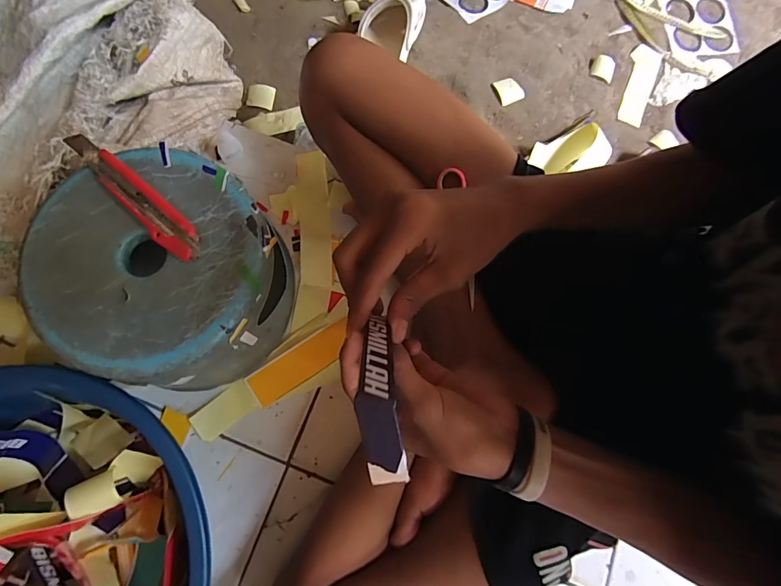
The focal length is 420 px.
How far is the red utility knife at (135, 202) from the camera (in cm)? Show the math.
Opposite edges: (68, 136), (198, 255)
Physical span across the line of sight: about 17.1 cm
Span in pixels = sqrt((198 - 68)^2 + (255 - 136)^2) = 176 px
Distance = focal length * physical span / span in pixels = 420 * 17.1 / 176 = 40.8 cm
